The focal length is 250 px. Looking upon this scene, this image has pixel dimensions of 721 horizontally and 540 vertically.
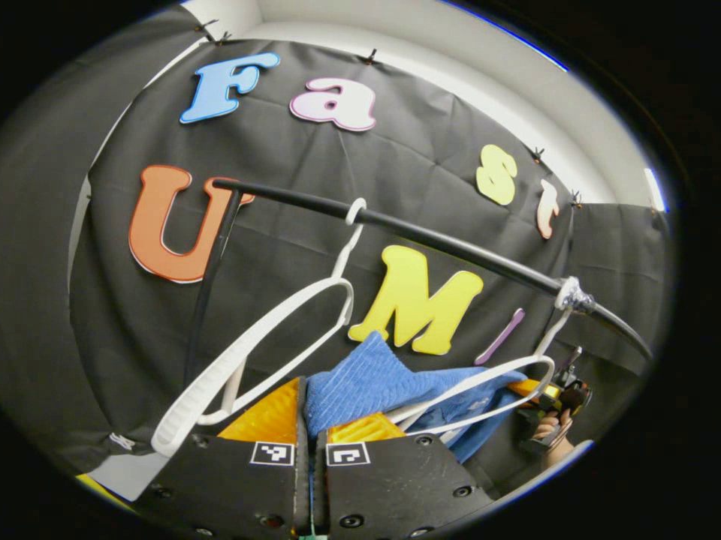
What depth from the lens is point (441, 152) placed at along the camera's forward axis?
1.849 feet

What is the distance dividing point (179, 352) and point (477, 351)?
85.7 centimetres

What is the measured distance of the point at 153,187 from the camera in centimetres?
34.9

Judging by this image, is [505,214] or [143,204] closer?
[143,204]

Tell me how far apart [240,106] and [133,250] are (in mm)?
466

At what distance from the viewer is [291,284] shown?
1.597 feet

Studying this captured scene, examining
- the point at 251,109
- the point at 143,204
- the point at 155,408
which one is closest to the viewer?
the point at 143,204

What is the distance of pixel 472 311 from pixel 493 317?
3.45 inches

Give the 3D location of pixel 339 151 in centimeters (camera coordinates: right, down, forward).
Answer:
(-3.6, -30.4, 48.1)

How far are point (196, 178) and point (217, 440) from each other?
53.9 centimetres

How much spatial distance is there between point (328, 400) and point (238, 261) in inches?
16.99

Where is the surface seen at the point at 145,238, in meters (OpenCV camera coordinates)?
(-0.458, -0.086, 0.360)

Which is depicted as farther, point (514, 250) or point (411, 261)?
point (514, 250)

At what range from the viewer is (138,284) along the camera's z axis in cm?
37.1

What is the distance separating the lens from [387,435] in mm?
76

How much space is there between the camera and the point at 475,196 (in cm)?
60.5

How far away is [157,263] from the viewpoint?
376mm

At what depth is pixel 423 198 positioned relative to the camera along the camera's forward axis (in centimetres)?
55.5

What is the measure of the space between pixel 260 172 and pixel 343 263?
0.363 m

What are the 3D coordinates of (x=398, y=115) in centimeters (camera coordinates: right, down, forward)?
(12.7, -46.6, 51.6)

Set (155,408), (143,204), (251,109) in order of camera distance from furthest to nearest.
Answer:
(155,408), (251,109), (143,204)

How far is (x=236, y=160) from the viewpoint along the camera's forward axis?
415 millimetres

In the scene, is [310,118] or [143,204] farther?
[310,118]
